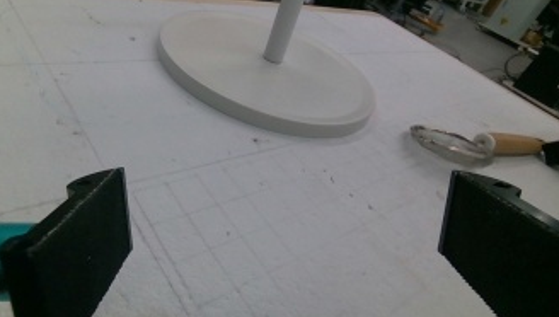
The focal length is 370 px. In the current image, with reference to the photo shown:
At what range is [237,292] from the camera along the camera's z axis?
16.7 cm

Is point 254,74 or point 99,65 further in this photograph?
point 254,74

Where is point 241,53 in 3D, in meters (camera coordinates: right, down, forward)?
(-0.036, -0.096, 0.342)

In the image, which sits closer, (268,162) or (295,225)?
(295,225)

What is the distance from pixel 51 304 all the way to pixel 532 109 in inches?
25.54

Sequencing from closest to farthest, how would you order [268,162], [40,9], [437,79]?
[268,162] → [40,9] → [437,79]

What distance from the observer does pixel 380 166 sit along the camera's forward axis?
0.296 m

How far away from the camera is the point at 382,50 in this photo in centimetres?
53.7

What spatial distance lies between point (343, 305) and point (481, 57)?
12.261 ft

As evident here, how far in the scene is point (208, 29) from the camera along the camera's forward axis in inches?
14.13

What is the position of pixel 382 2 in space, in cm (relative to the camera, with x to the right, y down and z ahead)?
(94.0, -143.6, 353.7)

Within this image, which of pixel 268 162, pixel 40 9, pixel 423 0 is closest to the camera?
pixel 268 162

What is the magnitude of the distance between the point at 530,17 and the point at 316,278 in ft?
16.036

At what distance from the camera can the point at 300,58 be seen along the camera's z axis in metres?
0.380

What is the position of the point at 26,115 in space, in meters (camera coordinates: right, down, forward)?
(-0.147, -0.025, 0.204)

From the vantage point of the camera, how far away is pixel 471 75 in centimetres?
59.0

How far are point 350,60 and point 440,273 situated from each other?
0.300 metres

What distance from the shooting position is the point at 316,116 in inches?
11.66

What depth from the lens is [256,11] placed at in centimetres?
49.1

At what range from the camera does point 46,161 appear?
0.605 ft

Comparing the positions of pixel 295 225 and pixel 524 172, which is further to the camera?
pixel 524 172

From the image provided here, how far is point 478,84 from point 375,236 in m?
0.433
